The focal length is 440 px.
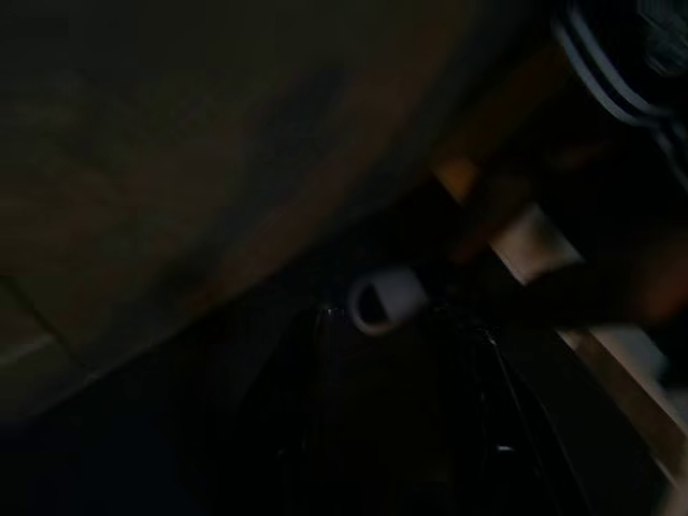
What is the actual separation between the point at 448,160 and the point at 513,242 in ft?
0.672

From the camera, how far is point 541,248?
86.1cm

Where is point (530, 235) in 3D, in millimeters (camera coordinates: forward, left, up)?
(859, -358, 41)

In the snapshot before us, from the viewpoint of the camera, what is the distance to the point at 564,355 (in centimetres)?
85.9

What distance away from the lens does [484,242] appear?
85.7cm

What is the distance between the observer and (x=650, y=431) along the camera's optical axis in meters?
0.868

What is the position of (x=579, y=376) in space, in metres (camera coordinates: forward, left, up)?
(0.855, -0.455, -0.236)

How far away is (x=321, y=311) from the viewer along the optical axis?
103 mm

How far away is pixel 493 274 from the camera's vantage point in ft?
2.789

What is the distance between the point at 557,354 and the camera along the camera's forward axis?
854 mm

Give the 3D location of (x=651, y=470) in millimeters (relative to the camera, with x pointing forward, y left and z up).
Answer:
(840, -585, -412)

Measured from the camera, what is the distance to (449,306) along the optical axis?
10.1 centimetres

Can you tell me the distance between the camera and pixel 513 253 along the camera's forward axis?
85.7cm
